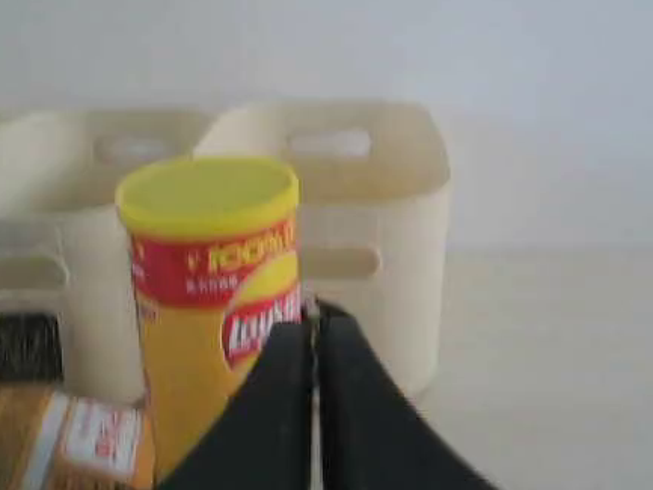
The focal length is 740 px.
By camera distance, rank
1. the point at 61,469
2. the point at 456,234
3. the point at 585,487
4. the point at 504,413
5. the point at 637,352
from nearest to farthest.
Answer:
the point at 61,469
the point at 585,487
the point at 504,413
the point at 637,352
the point at 456,234

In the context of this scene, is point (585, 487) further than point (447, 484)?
Yes

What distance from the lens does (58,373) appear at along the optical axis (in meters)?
0.493

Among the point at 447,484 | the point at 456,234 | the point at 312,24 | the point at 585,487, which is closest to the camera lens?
the point at 447,484

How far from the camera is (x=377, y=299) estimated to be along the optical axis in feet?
1.536

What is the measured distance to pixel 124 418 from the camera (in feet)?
1.440

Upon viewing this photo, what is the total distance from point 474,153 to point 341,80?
13.8cm

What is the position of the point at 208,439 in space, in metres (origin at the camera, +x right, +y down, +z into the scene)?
(-0.013, 0.021, 0.084)

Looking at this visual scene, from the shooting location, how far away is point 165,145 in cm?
68.0

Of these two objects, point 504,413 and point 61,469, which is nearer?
point 61,469

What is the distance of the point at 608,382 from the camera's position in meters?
0.529

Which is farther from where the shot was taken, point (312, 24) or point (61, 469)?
point (312, 24)

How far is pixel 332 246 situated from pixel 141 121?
306 millimetres

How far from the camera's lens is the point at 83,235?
0.445m

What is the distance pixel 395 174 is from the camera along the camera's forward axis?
2.145 feet

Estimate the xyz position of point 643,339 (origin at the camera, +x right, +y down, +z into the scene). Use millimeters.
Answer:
(237, 70, 573)

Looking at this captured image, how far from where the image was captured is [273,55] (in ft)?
2.126

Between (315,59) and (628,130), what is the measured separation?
28.1 cm

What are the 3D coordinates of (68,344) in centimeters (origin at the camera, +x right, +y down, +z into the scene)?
(-16.4, 6.3, 48.3)

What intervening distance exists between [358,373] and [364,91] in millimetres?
581

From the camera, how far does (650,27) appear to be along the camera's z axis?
610 mm

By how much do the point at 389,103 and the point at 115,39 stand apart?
0.253 meters

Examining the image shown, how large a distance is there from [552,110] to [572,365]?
0.229 m
